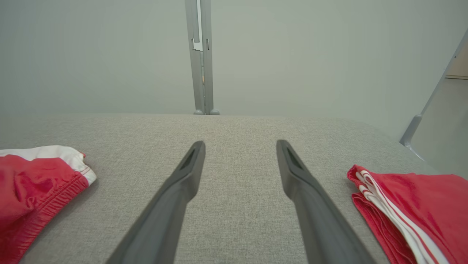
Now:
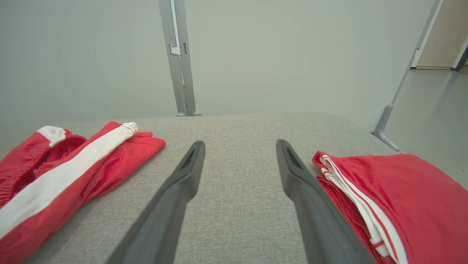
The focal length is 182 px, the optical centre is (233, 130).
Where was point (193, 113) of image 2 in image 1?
[211, 111]
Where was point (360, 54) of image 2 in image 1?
[392, 59]
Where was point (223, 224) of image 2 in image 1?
[249, 240]
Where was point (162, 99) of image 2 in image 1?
[181, 95]
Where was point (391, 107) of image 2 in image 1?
[420, 118]
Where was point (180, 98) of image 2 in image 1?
[199, 95]
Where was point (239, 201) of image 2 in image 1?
[266, 215]
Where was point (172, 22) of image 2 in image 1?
[196, 17]
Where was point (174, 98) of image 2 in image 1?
[193, 95]
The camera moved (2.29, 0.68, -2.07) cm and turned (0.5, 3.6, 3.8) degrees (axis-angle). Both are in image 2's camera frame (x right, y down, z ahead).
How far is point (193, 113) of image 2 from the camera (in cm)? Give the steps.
Match in image 1: (211, 111)
Lens distortion: small
With the camera's turn undone = (211, 111) rotated by (-0.5, -3.6, -3.8) degrees = (198, 114)
Disparity in x = 198 − 193 = 5 px, too small to triangulate
Estimated depth ≈ 76.8 cm
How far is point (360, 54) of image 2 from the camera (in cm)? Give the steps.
Match in image 1: (392, 59)
Lens distortion: too large to triangulate
Estimated depth ≈ 71.0 cm
